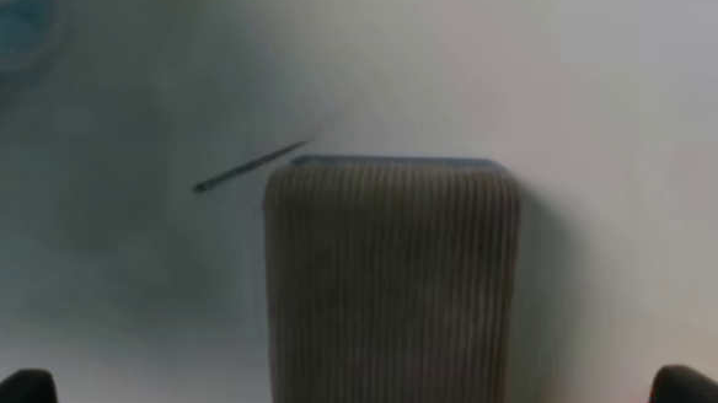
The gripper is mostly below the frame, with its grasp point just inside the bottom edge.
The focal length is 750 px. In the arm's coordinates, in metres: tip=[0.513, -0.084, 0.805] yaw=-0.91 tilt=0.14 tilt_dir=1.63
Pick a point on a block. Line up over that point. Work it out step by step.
Block: pixel (392, 324)
Where the gripper would land: (358, 266)
Gap right in the picture ≈ 0.008 m
Gap up in the picture ≈ -0.014 m
Picture right, in the arm's axes = (cos(yaw), sin(yaw)) = (cos(-0.91), sin(-0.91)) = (0.614, -0.790)
Picture up, in the arm's axes = (-sin(yaw), cos(yaw)) = (0.790, 0.614)
Move = gap right × picture right + gap up × picture up = 0.008 × (0.614, -0.790) + (-0.014) × (0.790, 0.614) = (-0.006, -0.015) m
New position = tip + move = (0.513, -0.084) + (-0.006, -0.015) = (0.507, -0.099) m
Length of the move = √((-0.006)² + (-0.015)²) = 0.016 m
Lined up before the move (within 0.02 m)? 0.016 < 0.02, so yes
